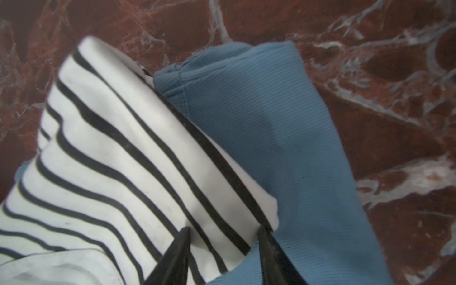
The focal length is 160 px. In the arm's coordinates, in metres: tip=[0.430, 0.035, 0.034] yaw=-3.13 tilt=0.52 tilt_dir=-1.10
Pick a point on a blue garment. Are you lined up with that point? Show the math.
Blue garment: pixel (241, 88)
Spot straight below the gripper: (223, 235)
Offset right in the image ≈ 0.010 m
Offset up in the image ≈ 0.079 m
Image right, in the arm's axes = (cos(yaw), sin(yaw)) = (cos(-3.13), sin(-3.13)) = (-1.000, -0.012)
Image up, in the arm's axes = (-sin(yaw), cos(yaw)) = (0.012, -1.000)
Move = offset right · image right + offset up · image up = 0.010 · (-1.000, -0.012) + 0.079 · (0.012, -1.000) = (-0.009, -0.079) m
New position = tip + move = (0.430, 0.035) + (-0.009, -0.079) = (0.421, -0.044) m
Length of the move = √((-0.009)² + (-0.079)²) = 0.080 m
Lined up (within 0.02 m)? 0.080 ≥ 0.02, so no
